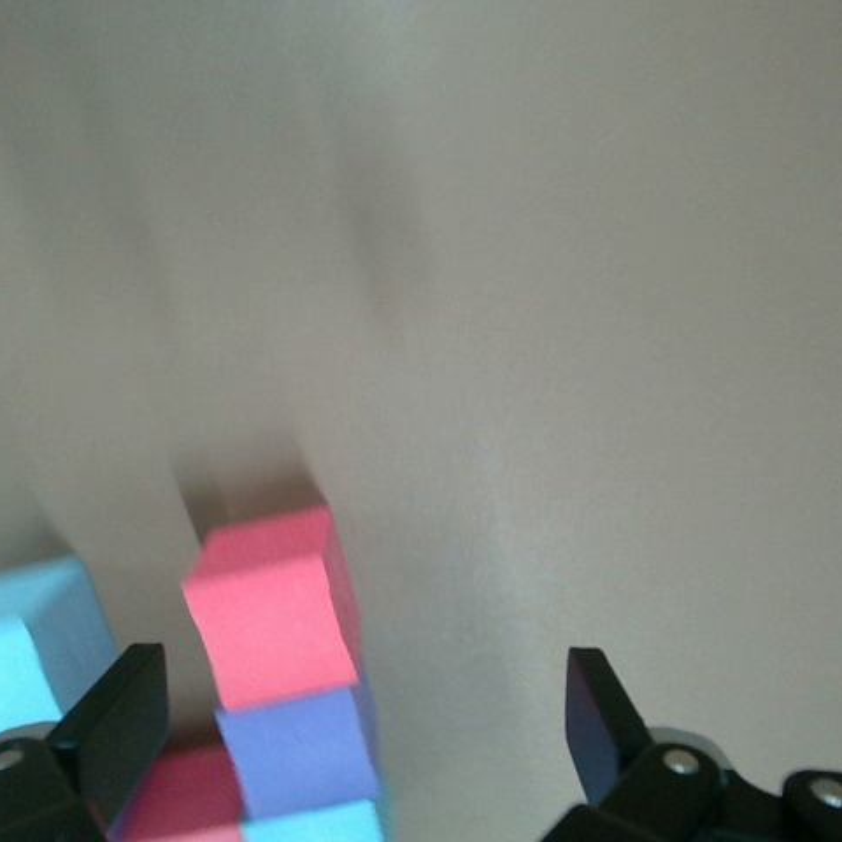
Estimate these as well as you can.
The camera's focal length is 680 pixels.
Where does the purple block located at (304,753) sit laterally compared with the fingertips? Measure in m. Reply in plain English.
Should be 0.035 m left.
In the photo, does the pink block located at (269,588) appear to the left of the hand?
Yep
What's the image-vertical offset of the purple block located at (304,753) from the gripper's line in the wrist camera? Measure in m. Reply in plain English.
You need 0.090 m down.
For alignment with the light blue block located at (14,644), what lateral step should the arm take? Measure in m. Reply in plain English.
Approximately 0.151 m left.
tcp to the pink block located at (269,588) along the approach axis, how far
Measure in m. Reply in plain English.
Roughly 0.110 m.
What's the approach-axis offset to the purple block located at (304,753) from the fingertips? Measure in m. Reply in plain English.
0.122 m from the fingertips.
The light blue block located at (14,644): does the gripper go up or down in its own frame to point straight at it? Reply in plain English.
Move the gripper down.
